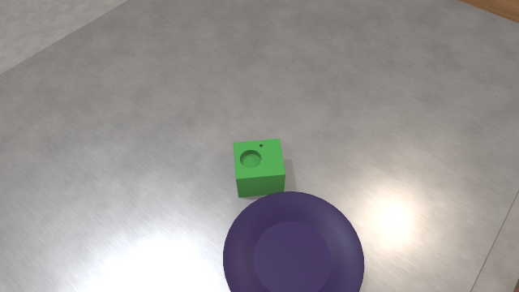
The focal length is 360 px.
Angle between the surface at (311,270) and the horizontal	0 deg
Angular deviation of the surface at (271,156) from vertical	90 deg
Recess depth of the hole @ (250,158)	1.1 centimeters
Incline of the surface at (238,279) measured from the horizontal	22 deg
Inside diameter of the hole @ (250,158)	3.0 centimeters
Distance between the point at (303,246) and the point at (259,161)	13.0 centimeters
